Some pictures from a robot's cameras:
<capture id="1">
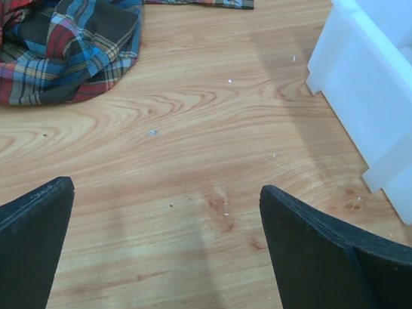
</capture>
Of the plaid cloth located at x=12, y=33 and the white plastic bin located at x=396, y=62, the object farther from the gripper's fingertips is the plaid cloth.
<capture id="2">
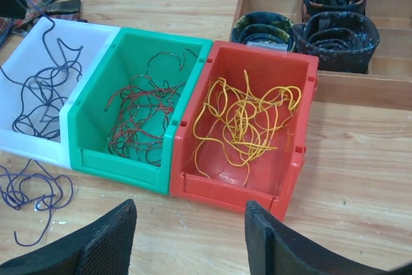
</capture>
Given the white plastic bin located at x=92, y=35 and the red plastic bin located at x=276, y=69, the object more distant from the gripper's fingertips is the white plastic bin.
